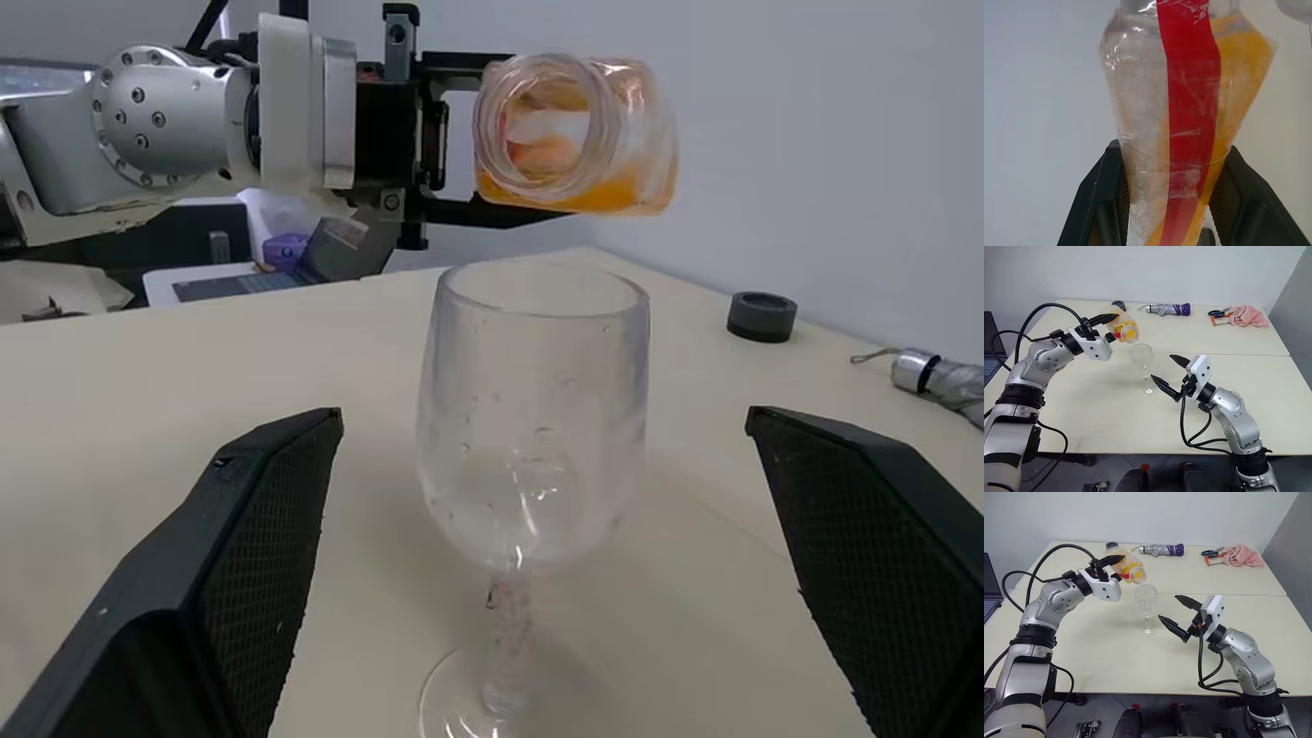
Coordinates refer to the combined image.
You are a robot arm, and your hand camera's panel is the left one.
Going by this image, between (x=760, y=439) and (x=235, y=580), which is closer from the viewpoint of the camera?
(x=235, y=580)

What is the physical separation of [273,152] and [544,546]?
0.166m

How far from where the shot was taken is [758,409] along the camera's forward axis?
0.335ft

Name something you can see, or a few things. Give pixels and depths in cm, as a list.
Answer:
- orange drink (584, 195): 18.8 cm

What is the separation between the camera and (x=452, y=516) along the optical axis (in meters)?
0.182

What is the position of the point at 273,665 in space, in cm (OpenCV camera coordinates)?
(-2.5, 3.5, 7.2)

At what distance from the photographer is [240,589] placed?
0.213 feet

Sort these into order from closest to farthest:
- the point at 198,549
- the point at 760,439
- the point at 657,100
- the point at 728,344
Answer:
the point at 198,549
the point at 760,439
the point at 657,100
the point at 728,344

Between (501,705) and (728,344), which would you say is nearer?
(501,705)

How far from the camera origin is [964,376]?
0.477m

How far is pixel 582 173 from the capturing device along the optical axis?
0.184m

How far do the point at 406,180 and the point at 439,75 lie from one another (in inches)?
1.58

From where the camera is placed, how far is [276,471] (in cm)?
7.6

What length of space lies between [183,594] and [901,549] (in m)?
0.075

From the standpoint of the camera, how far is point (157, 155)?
0.777ft

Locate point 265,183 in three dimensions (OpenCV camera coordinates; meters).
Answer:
(-0.082, -0.071, 0.228)

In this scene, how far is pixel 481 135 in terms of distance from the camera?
0.612 ft

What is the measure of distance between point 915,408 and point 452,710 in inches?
18.11
